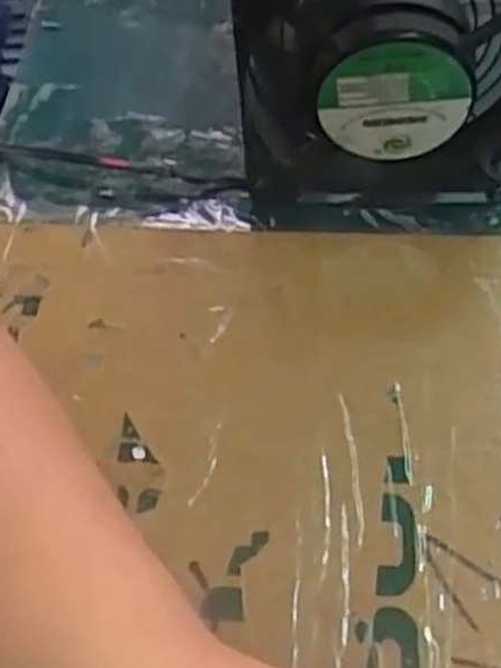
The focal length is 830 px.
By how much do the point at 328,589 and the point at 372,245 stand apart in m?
0.150

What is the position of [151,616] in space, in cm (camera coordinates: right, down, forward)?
(-2.3, 6.7, 20.0)

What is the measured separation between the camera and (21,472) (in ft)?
0.769

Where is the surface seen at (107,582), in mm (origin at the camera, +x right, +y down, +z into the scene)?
(-35, 60, 206)

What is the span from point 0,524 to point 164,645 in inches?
2.20

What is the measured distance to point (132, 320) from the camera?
0.343m

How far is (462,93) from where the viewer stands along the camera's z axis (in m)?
0.314

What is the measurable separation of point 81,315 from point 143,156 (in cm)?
9.2

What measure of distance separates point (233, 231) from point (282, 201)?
2.6cm

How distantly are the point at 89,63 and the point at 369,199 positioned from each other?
175mm

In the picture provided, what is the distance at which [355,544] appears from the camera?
0.945 feet

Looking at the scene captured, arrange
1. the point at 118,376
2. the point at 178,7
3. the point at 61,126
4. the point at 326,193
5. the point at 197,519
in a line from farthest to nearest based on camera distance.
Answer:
the point at 178,7
the point at 61,126
the point at 326,193
the point at 118,376
the point at 197,519

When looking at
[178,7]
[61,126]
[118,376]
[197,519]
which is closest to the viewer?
[197,519]

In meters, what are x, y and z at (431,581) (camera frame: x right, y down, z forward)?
(0.061, 0.084, 0.280)

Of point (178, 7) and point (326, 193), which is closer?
point (326, 193)

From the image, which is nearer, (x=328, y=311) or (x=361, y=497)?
(x=361, y=497)

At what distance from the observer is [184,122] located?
401 millimetres

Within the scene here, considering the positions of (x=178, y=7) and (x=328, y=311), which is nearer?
(x=328, y=311)

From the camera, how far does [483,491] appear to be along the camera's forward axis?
294mm

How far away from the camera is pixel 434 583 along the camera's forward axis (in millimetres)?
280

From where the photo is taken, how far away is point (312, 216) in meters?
0.373

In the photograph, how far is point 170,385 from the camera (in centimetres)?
32.5

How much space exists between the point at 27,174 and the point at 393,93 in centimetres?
18.2
